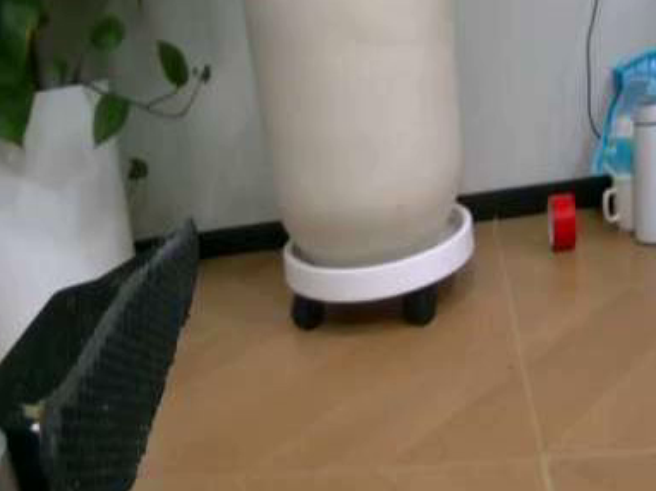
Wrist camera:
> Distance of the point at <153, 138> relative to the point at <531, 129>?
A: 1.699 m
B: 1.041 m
B
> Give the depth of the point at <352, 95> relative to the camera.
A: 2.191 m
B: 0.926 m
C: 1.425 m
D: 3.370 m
B
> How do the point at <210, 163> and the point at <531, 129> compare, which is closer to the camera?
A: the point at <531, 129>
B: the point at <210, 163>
A
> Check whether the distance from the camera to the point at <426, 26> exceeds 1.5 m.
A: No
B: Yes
A
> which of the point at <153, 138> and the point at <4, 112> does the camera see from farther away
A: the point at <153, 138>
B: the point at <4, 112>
A
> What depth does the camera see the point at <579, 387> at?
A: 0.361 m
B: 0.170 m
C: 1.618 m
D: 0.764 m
D
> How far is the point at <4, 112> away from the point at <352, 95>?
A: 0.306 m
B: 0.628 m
B
